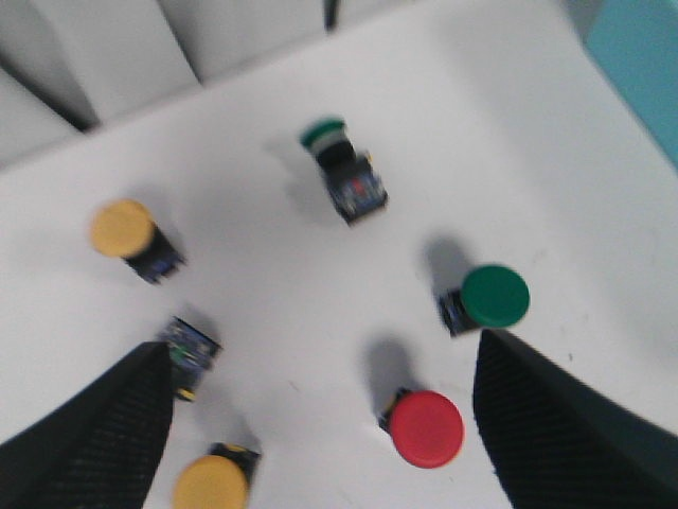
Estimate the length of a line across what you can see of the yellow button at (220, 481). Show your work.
Actual span ≈ 3.6 cm
Opposite edges: (177, 481), (246, 481)
Apparent span = 246 - 177 = 69 px
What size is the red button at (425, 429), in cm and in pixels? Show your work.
Actual span ≈ 4.0 cm
Opposite edges: (389, 429), (463, 429)
Apparent span = 463 - 389 = 74 px
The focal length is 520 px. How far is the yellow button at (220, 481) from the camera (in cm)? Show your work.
Distance from the camera = focal length × actual span / apparent span = 520 × 3.6 / 69 = 27.1 cm
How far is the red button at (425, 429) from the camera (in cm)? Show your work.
Distance from the camera = focal length × actual span / apparent span = 520 × 4.0 / 74 = 28.1 cm
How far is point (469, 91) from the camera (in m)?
0.43
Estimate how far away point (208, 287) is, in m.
0.39
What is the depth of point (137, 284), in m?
0.39
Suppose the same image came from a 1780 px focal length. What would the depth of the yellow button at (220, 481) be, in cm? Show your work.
Distance from the camera = focal length × actual span / apparent span = 1780 × 3.6 / 69 = 92.9 cm
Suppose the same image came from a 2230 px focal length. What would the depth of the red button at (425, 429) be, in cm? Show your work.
Distance from the camera = focal length × actual span / apparent span = 2230 × 4.0 / 74 = 120.5 cm
